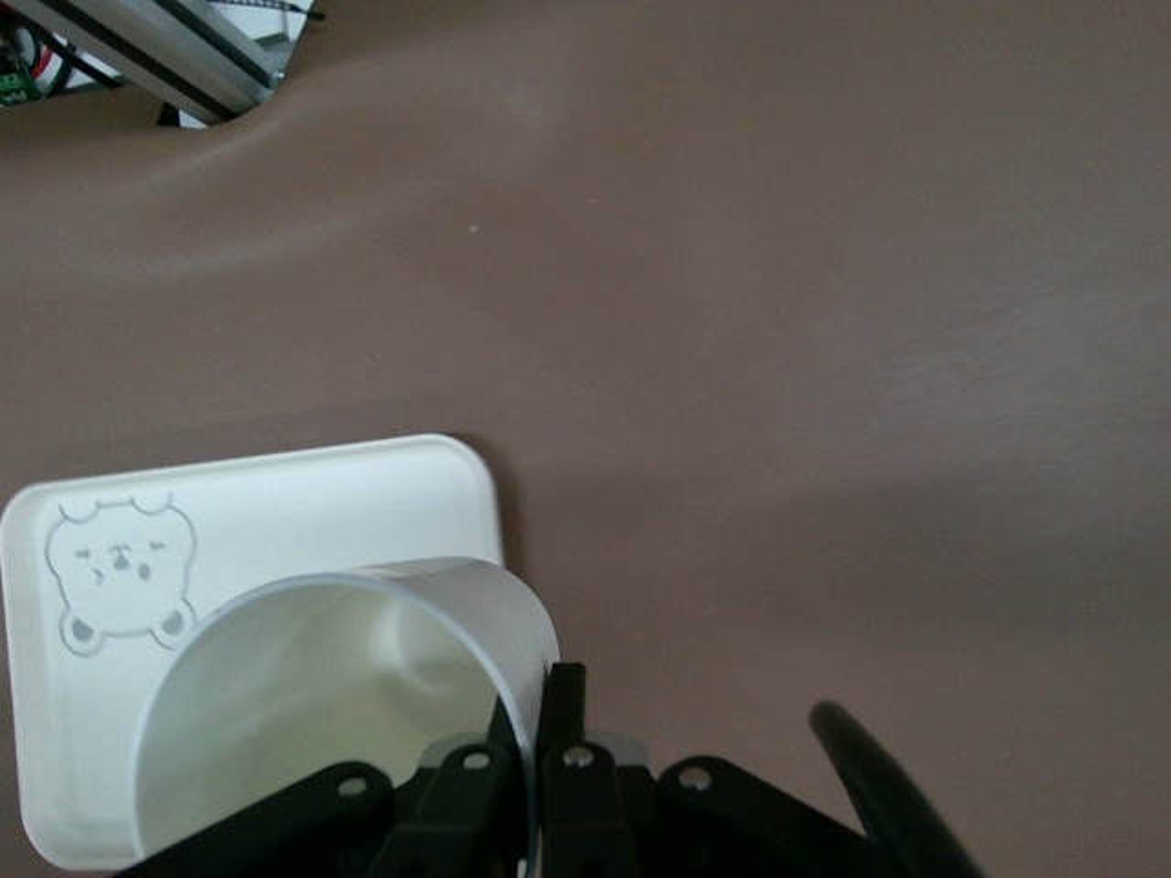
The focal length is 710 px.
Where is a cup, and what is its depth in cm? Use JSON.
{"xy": [315, 672], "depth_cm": 17.3}
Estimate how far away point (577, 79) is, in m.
0.36
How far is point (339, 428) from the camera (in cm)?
38.1
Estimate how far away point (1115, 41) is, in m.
0.31
